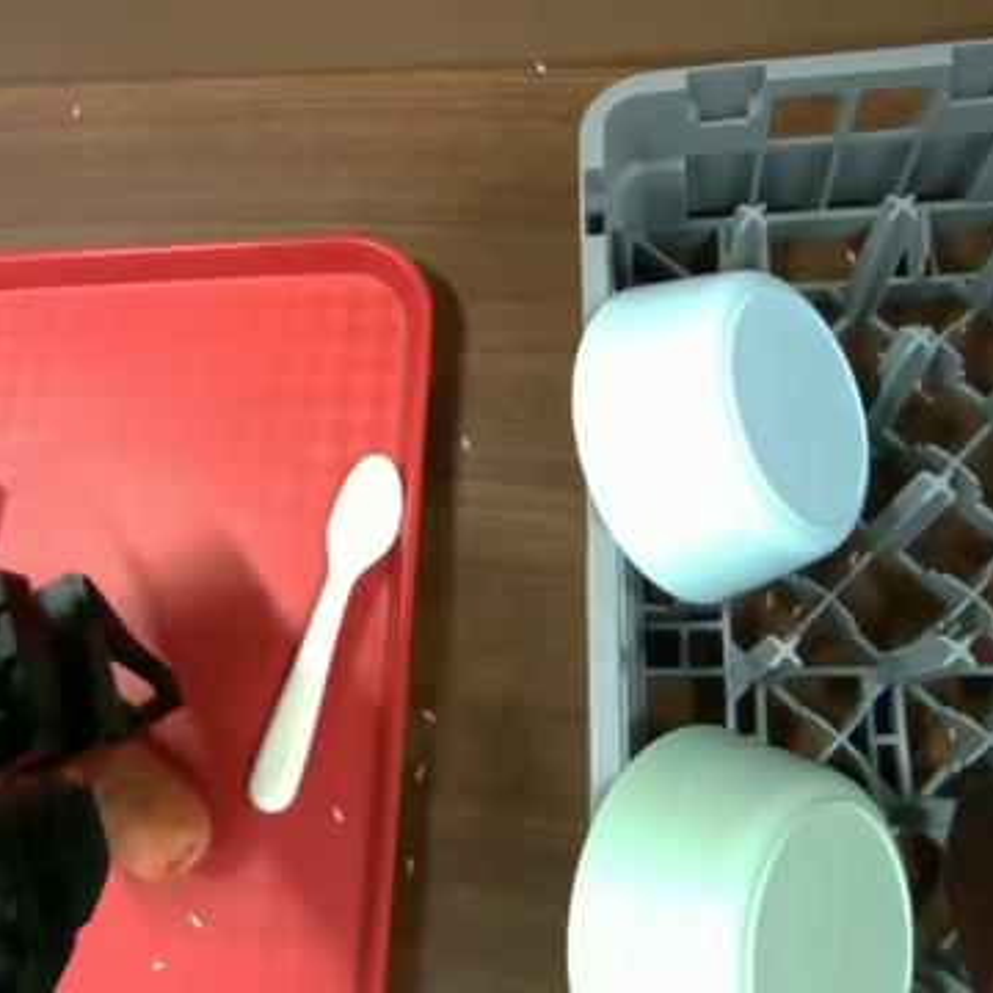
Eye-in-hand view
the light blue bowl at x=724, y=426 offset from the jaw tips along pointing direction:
18.1 centimetres
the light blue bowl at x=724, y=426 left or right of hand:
right
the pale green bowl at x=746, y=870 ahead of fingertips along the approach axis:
10.0 centimetres
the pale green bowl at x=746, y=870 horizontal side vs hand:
right
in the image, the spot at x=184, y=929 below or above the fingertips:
below
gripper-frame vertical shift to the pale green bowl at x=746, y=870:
down 11.6 centimetres
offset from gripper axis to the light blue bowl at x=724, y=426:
right 6.1 centimetres and down 2.2 centimetres
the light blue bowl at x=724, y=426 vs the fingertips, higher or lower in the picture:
higher
